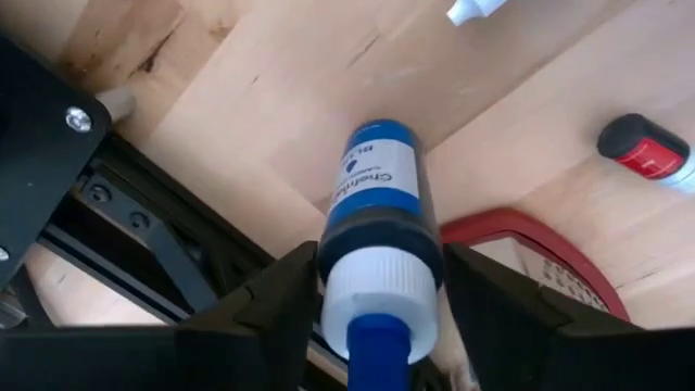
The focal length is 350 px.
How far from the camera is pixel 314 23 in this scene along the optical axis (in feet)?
0.445

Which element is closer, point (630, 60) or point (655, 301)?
point (630, 60)

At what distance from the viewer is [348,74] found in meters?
0.145

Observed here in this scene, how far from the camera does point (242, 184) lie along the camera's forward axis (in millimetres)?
178

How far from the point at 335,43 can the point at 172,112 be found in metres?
0.081

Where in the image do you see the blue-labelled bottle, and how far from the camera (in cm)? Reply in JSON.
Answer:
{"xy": [374, 186], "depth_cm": 10.5}

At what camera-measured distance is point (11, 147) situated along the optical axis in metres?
0.146

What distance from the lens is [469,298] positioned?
3.42 inches

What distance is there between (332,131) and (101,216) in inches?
5.50

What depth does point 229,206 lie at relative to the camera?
18.6 cm

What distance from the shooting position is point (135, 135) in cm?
16.7

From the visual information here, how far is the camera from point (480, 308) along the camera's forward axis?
81 mm

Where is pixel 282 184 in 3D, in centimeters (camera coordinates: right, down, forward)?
(-3.4, -0.7, 17.6)

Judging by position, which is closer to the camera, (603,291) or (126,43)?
(126,43)

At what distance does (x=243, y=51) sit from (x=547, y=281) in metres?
0.167

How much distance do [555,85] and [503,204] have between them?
60 millimetres

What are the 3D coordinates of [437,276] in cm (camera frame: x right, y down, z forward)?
(2.3, 2.0, 9.1)

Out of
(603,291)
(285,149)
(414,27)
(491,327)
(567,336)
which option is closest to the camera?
(567,336)
